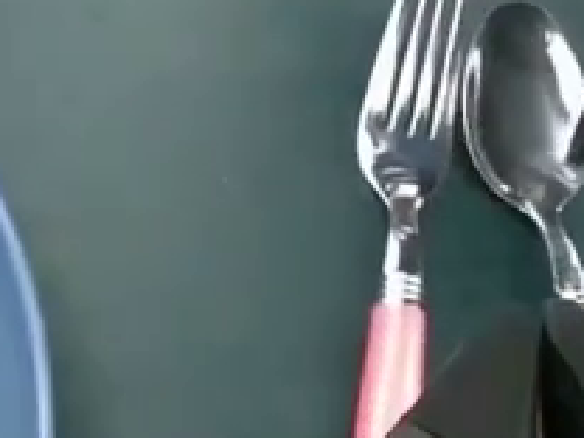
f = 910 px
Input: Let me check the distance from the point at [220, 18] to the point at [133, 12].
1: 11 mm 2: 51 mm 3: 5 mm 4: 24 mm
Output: 4
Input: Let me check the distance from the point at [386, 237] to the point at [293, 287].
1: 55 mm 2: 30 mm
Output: 2
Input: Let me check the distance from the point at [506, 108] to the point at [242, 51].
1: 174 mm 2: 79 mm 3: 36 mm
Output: 2
